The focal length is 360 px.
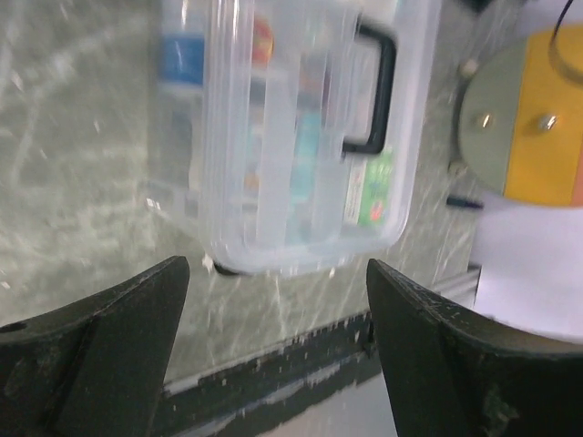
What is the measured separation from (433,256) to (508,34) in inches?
16.72

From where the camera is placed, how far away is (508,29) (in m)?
0.629

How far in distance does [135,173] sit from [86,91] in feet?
0.208

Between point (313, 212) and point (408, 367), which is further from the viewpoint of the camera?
point (313, 212)

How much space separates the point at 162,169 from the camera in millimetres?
283

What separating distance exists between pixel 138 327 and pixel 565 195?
0.547 m

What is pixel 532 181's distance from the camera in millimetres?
487

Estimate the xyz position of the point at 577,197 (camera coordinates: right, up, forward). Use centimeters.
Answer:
(37.1, 3.1, 45.7)

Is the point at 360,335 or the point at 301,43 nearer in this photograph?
the point at 301,43

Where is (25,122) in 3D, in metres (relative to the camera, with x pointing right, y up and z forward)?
(-0.165, 0.062, 0.220)

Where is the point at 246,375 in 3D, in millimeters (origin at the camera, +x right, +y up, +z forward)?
(-48, -170, 389)

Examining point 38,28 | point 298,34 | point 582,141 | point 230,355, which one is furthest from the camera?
point 582,141

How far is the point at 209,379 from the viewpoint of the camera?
1.173 ft

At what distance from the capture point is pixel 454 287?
71.2 cm

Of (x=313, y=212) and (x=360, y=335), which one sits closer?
(x=313, y=212)

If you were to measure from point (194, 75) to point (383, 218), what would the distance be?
0.173m

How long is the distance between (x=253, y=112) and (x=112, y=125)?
0.132 meters

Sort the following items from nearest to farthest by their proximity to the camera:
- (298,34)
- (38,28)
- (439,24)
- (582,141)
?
1. (298,34)
2. (38,28)
3. (582,141)
4. (439,24)

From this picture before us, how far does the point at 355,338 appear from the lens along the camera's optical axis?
0.512 metres

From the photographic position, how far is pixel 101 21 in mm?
234

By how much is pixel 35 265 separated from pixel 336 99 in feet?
0.747

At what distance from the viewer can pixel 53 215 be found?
24.1 centimetres

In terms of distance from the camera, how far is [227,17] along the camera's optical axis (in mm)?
160
